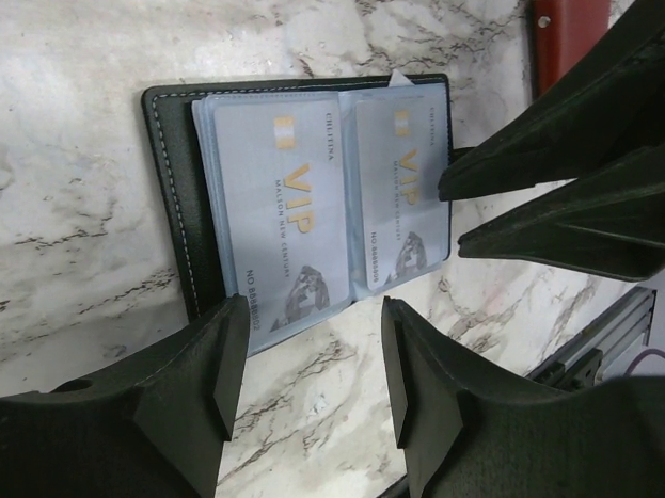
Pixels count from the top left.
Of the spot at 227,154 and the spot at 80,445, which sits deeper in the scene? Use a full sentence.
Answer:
Seen from the camera, of the spot at 227,154 and the spot at 80,445 the further one is the spot at 227,154.
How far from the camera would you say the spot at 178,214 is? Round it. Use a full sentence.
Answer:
The scene depth at the spot at 178,214 is 14 cm.
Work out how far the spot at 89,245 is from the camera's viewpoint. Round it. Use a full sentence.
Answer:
In camera coordinates, the spot at 89,245 has a depth of 13 cm.
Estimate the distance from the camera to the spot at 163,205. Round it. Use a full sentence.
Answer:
The image puts the spot at 163,205 at a depth of 14 cm.
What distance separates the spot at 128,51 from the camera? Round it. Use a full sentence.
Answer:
The camera is separated from the spot at 128,51 by 13 cm.
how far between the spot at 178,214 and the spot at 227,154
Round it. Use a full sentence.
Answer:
Measured point to point, the spot at 178,214 and the spot at 227,154 are 3 cm apart.
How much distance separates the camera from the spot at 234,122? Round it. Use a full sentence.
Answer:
The z-distance from the camera to the spot at 234,122 is 14 cm.
